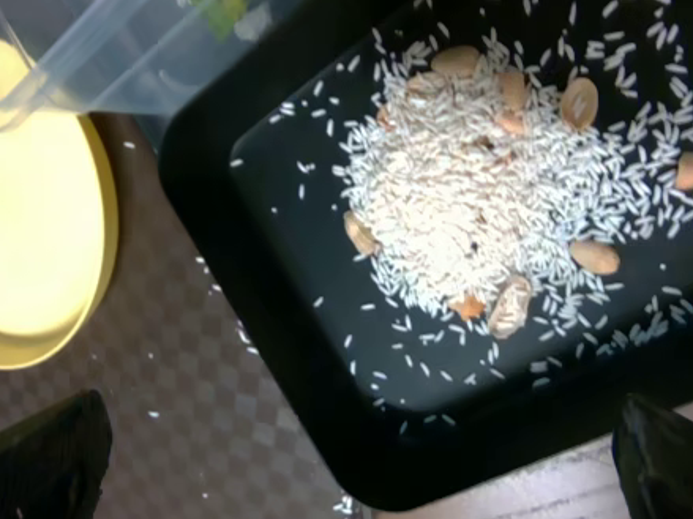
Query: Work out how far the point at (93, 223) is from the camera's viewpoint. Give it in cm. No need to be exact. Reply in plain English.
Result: From the viewpoint of this photo, the point at (93, 223) is 28 centimetres away.
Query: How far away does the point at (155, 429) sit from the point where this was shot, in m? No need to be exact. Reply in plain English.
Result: The point at (155, 429) sits 0.29 metres from the camera.
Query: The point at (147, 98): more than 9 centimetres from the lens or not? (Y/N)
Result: Y
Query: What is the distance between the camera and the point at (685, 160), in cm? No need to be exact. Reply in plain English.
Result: The camera is separated from the point at (685, 160) by 18 centimetres.
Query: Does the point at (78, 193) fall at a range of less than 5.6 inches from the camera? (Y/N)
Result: N
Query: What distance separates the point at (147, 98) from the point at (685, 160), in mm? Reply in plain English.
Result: The point at (147, 98) and the point at (685, 160) sit about 205 millimetres from each other.
